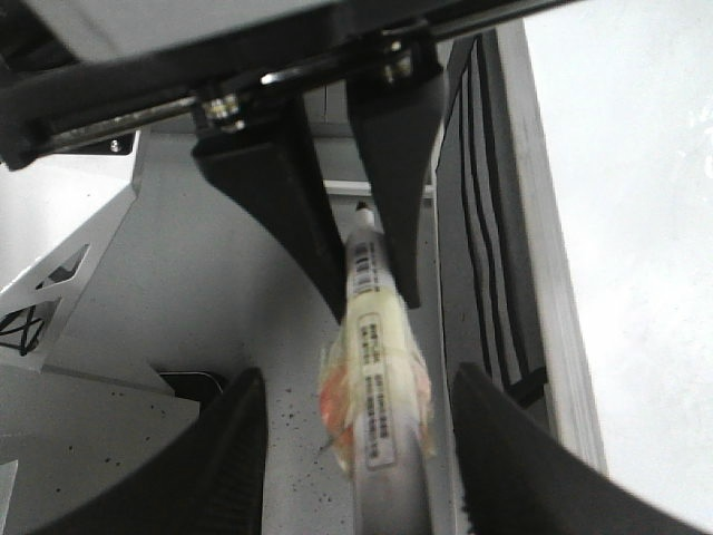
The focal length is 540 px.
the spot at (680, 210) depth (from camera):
262 millimetres
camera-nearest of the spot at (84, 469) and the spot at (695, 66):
the spot at (695, 66)
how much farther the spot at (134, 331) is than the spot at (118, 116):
977 millimetres
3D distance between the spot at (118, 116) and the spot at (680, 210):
248 millimetres
